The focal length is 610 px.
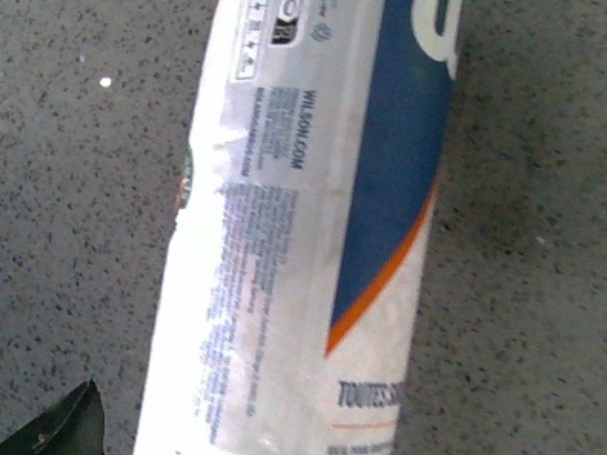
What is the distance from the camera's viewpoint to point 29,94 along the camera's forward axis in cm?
26.7

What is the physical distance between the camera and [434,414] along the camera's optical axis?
20.1cm

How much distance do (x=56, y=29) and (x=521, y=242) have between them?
0.21 meters

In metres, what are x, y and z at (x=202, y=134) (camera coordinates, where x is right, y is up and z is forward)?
(-0.028, 0.025, 0.168)

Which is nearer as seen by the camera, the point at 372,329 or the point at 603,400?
the point at 372,329

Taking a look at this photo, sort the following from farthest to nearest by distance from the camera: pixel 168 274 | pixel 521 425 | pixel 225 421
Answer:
pixel 521 425 → pixel 168 274 → pixel 225 421

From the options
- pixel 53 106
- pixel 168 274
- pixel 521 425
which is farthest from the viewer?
pixel 53 106

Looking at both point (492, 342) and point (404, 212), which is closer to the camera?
point (404, 212)

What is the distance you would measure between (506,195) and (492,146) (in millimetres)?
17

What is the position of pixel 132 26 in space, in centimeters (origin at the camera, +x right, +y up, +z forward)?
(-7.1, 8.3, 25.7)

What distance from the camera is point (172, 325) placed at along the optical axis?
16.1 centimetres

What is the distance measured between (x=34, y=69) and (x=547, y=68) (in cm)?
20.8

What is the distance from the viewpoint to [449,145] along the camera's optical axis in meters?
0.21

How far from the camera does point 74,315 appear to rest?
24.4cm

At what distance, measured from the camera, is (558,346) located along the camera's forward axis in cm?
19.3

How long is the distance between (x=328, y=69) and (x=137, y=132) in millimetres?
121

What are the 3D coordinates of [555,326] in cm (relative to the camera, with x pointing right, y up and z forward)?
(8.0, -3.2, 19.4)

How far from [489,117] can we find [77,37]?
17.4cm

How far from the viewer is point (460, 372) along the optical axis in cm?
20.0

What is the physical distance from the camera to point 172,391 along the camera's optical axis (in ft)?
0.51

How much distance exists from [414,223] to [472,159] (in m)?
0.06

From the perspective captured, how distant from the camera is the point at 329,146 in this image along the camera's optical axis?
15.1cm

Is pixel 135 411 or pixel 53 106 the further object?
pixel 53 106
